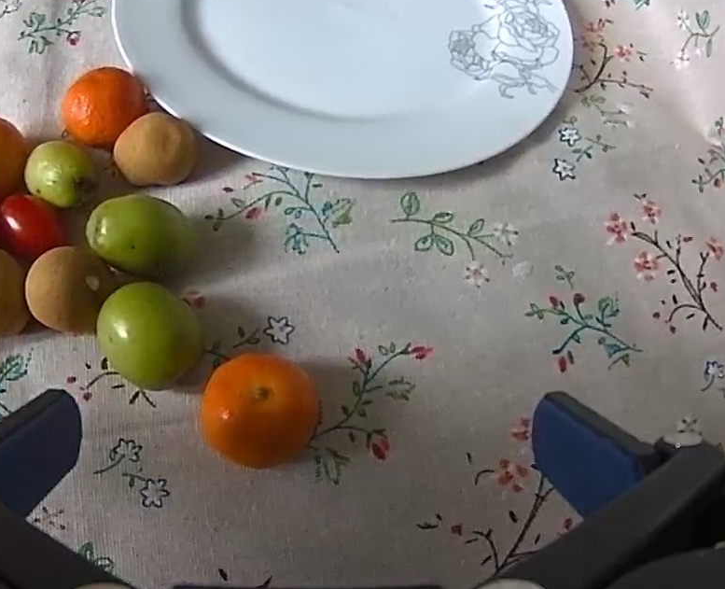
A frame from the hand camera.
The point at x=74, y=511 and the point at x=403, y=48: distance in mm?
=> 223
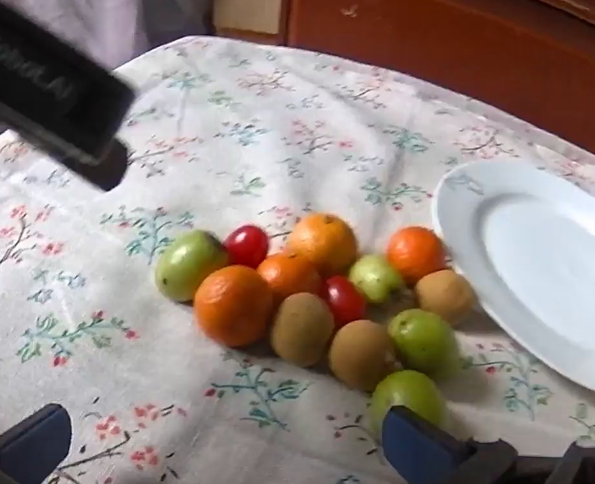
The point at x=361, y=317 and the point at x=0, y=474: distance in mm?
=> 168
